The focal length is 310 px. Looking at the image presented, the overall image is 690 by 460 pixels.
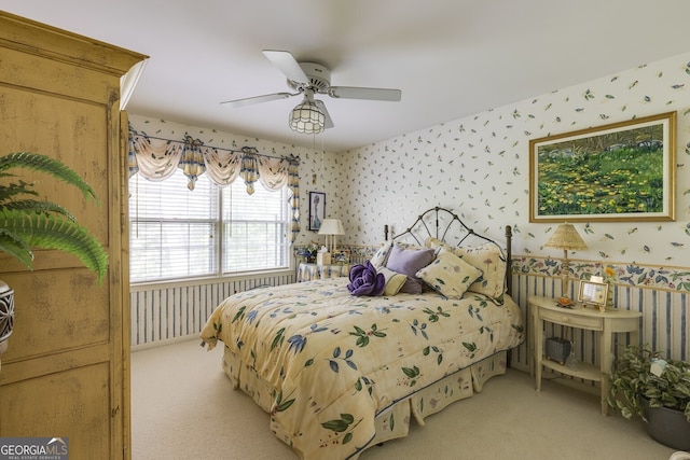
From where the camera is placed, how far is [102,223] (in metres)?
1.13

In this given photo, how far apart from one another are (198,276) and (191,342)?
79 cm

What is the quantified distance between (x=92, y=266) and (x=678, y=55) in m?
3.62

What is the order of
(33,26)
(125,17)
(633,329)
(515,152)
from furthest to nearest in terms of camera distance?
(515,152), (633,329), (125,17), (33,26)

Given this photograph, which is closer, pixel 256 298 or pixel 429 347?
pixel 429 347

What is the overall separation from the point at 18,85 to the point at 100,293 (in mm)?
718

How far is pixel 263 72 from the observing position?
2.47 meters

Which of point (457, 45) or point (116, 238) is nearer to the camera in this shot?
point (116, 238)

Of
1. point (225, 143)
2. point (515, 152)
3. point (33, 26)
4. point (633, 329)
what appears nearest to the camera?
point (33, 26)

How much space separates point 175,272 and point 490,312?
348 cm

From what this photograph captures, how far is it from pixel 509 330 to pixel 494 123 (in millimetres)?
2058

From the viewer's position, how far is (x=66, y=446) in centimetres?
105

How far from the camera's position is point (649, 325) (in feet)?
7.73

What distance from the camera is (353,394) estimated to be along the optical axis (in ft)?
5.28

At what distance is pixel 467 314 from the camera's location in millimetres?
2492

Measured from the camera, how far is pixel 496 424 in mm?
2168

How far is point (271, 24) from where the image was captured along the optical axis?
6.23ft

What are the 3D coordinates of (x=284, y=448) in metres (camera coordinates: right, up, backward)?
(-0.38, -1.36, -1.94)

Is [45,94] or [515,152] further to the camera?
[515,152]

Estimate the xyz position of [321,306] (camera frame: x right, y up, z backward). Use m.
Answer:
(-0.18, -0.59, -2.39)

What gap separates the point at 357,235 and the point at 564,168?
9.35ft

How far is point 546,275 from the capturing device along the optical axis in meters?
2.88

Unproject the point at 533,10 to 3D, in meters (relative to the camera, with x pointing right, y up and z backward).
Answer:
(1.06, 1.24, -1.76)
